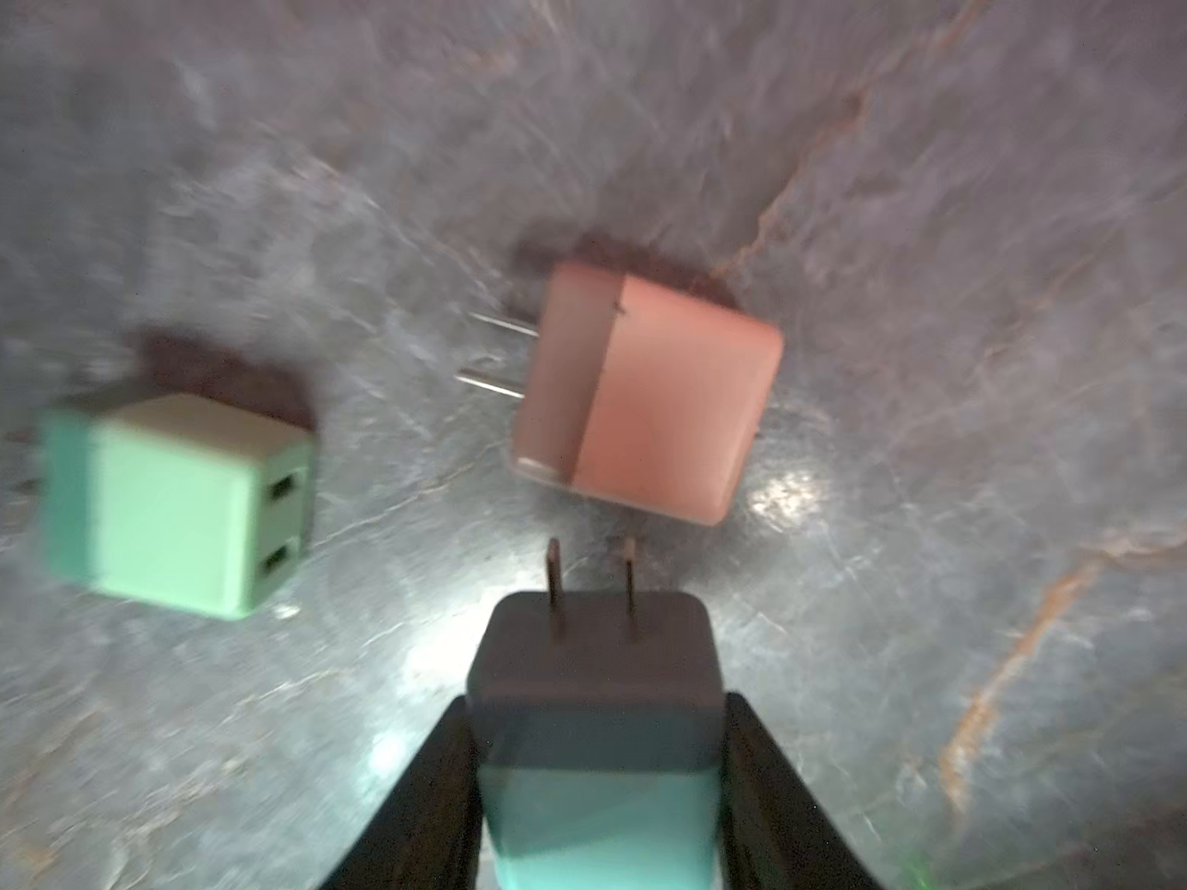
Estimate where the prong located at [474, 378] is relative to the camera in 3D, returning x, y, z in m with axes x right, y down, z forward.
(-0.029, -0.014, 0.124)
